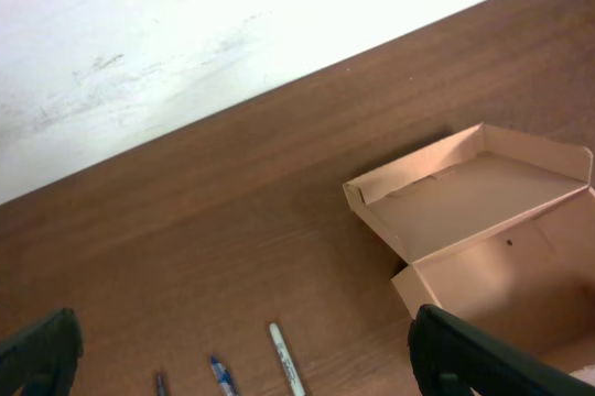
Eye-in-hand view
- If I want the fingers aimed exactly at the blue pen at 222,373, how do I shift them without going forward? Answer in a sentence.
- The in-plane displacement between the gripper axis and the blue pen at 222,373 amounts to 1.3 inches to the left and 12.2 inches down.
- For the marker at 290,372, what's the left/right correction for the gripper? Answer in a sentence.
- With respect to the gripper tips, the lateral displacement of the marker at 290,372 is 1.9 inches to the right.
